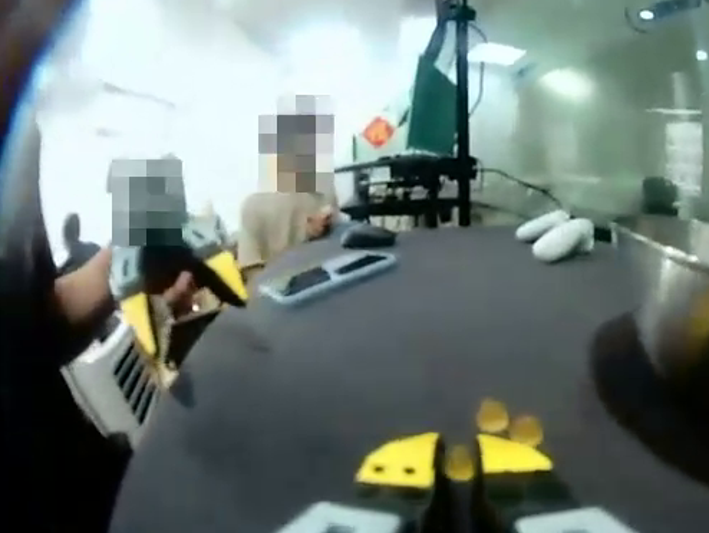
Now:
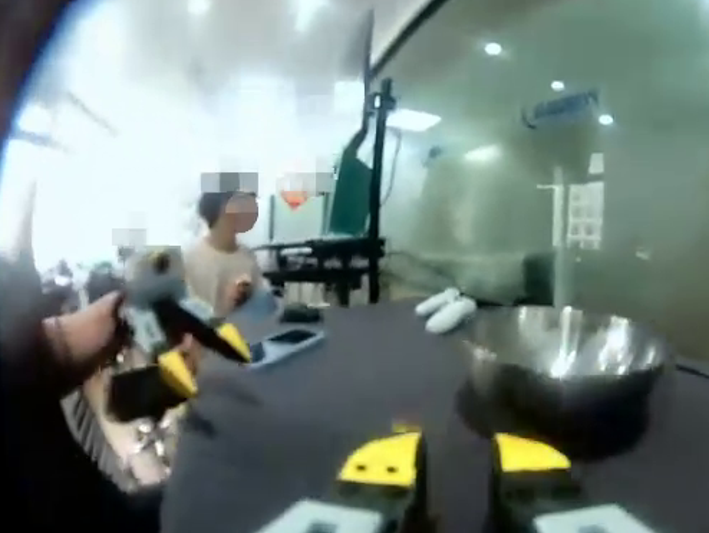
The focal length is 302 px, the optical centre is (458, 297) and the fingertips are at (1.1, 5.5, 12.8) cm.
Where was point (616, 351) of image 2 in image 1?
out of view
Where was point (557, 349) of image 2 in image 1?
out of view
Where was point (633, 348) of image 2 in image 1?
out of view
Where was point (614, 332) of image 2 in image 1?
out of view
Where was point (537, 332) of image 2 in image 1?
out of view
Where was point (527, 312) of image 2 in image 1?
[701, 225]
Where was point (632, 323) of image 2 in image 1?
out of view
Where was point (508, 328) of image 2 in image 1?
[689, 239]
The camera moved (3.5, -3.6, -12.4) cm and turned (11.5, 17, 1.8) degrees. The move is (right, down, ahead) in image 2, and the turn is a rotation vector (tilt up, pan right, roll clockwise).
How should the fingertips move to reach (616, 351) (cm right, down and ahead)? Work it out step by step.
Match in image 1: out of view, so can't triangulate
Estimated depth ≈ 29.5 cm
Right of the camera ≈ 17.3 cm
Down from the camera ≈ 5.9 cm
From the fingertips = (right, down, depth) - fingertips = (17.3, 5.9, 29.5) - (1.1, 5.5, 12.8) = (16.2, 0.4, 16.7) cm
Between the fingers? no
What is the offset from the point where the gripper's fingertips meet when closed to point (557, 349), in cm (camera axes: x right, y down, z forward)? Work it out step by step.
Match in image 1: out of view, so can't triangulate
Estimated depth ≈ 32.6 cm
Right of the camera ≈ 11.2 cm
Down from the camera ≈ 6.0 cm
From the fingertips = (right, down, depth) - fingertips = (11.2, 6.0, 32.6) - (1.1, 5.5, 12.8) = (10.1, 0.5, 19.8) cm
Between the fingers? no
